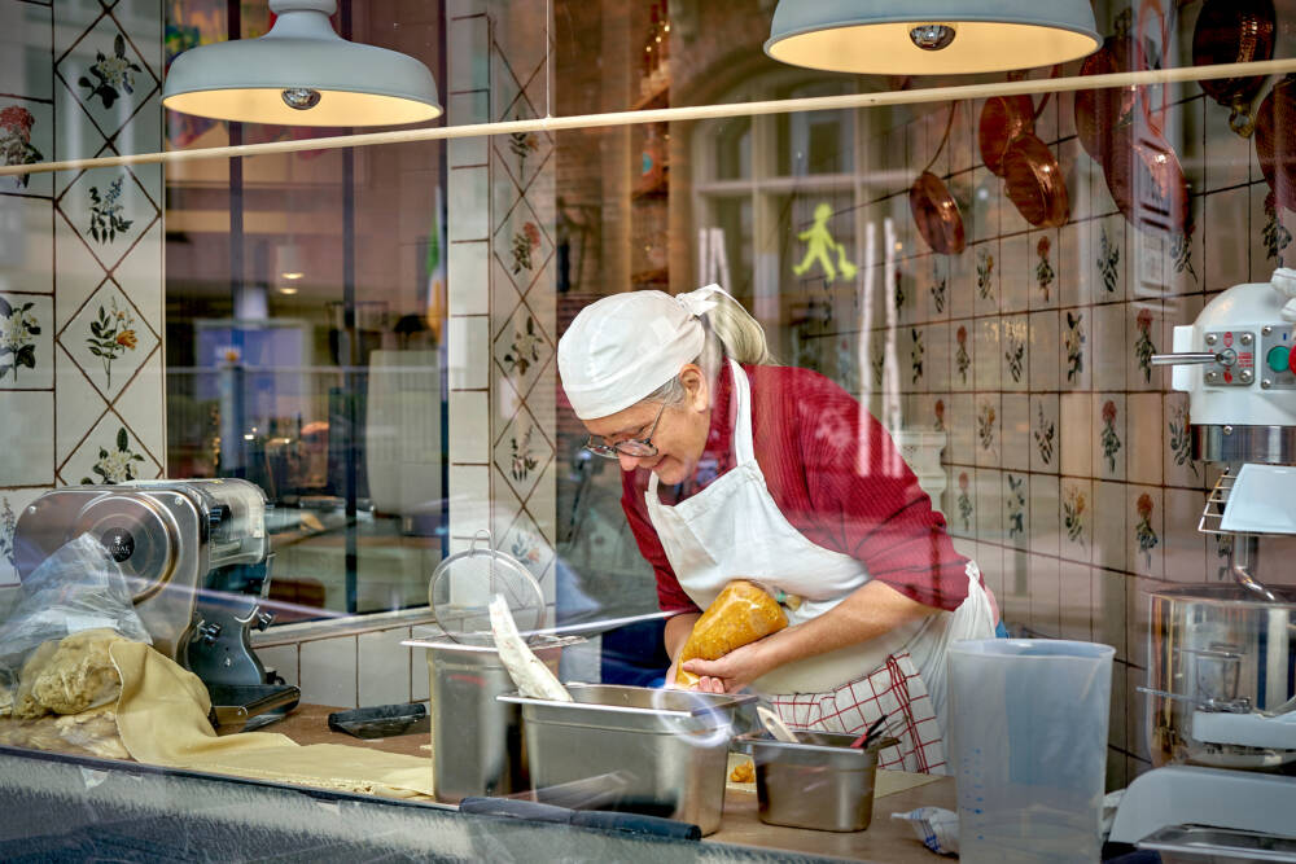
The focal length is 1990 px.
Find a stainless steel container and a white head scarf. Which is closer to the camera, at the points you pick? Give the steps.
Stainless steel container: pixel (635, 749), depth ≈ 237.6 cm
White head scarf: pixel (630, 347), depth ≈ 284.2 cm
Comparison: 237.6 < 284.2
Answer: stainless steel container
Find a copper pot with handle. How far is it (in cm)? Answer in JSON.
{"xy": [937, 205], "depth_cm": 297.2}
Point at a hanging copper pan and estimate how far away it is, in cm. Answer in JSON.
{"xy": [1107, 97], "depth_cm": 289.1}
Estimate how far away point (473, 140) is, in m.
3.358
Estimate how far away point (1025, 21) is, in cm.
268.5
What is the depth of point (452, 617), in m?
3.301
